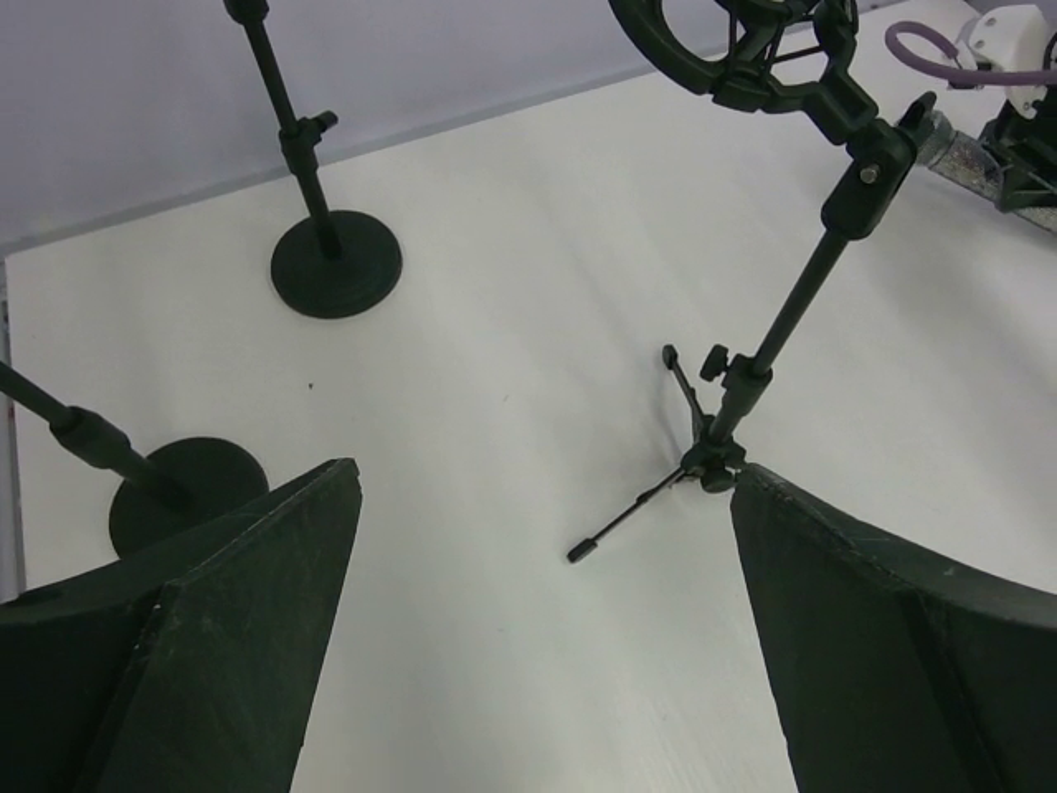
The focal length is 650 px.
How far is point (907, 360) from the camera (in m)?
0.54
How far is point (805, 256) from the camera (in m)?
0.59
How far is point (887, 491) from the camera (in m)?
0.48
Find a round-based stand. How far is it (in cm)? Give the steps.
Pixel: (321, 288)
Edges: (272, 281), (399, 249)
Span in the image = √((399 - 272)² + (281 - 249)²) = 131 px
Actual span ≈ 11.2 cm
Depth = focal length · actual span / span in the image = 650 · 11.2 / 131 = 55.6 cm
